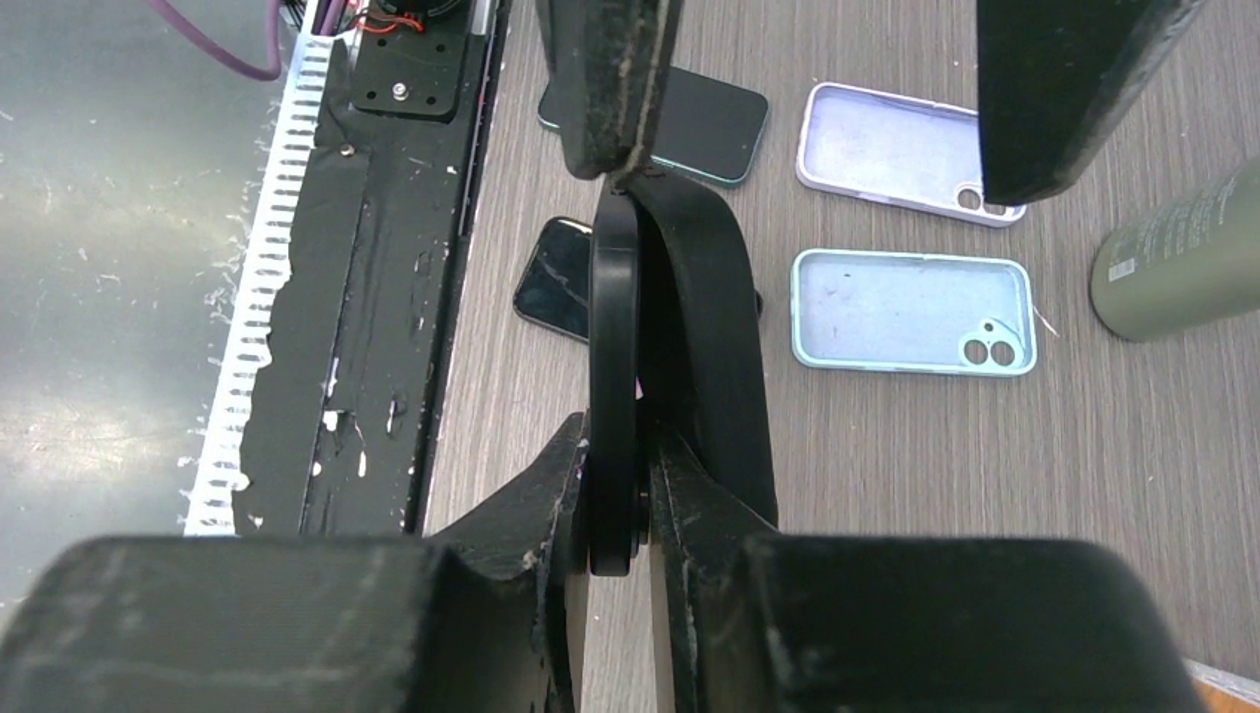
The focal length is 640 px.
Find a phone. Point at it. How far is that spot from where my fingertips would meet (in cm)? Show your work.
Where the fingertips would meet: at (620, 431), depth ≈ 14.9 cm
Phone: at (553, 290), depth ≈ 40.0 cm
Forward = object depth − fingertip depth = 40.0 − 14.9 = 25.1 cm
Right of the fingertips ≈ -4.7 cm
Down from the fingertips ≈ -5.9 cm
Total distance = √(forward² + right² + down²) = √(25.1² + (-4.7)² + (-5.9)²) = 26.2 cm
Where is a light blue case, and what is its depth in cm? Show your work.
Position in the image: (895, 311)
Edge pixels: (793, 307), (1031, 319)
Apparent size = √((1031 − 793)² + (319 − 307)²) = 238 px
Physical size ≈ 15.2 cm
Depth = focal length × physical size / apparent size = 640 × 15.2 / 238 = 40.9 cm
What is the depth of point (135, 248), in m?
0.404
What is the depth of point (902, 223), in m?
0.421
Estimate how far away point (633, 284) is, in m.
0.109
